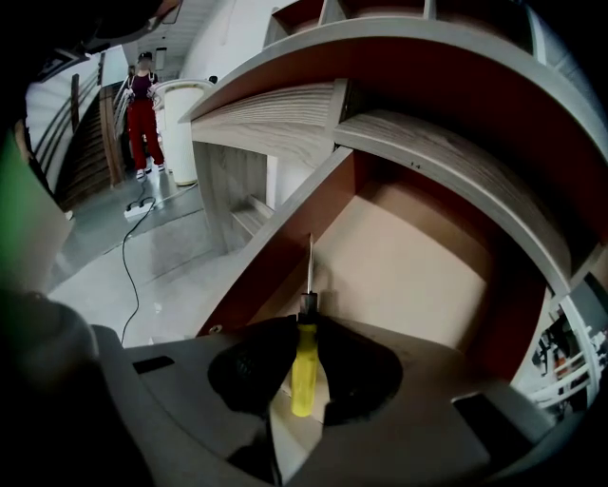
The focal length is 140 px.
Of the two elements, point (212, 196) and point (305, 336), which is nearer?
point (305, 336)

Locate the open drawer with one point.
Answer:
(418, 266)

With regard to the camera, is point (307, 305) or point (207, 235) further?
point (207, 235)

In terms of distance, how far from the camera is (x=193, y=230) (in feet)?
2.098

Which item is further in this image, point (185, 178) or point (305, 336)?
point (185, 178)

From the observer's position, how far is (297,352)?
0.097m

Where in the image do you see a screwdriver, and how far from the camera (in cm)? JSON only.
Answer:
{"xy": [303, 365], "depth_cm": 9.5}

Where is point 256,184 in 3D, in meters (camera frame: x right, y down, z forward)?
(-0.261, -0.302, 0.675)

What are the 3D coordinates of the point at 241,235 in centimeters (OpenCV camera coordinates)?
(-39.1, -4.8, 80.8)

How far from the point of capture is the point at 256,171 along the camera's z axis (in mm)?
641

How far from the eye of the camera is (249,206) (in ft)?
2.194

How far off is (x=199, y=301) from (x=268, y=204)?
61.5cm

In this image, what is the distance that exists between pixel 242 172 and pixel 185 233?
436 mm

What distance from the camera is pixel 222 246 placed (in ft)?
2.521

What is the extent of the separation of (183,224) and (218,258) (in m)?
0.274

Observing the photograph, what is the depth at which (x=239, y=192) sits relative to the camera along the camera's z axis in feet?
2.134

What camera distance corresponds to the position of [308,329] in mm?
99

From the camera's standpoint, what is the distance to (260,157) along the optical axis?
1.991 feet

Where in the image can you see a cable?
(123, 257)

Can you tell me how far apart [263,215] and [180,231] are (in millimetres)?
456
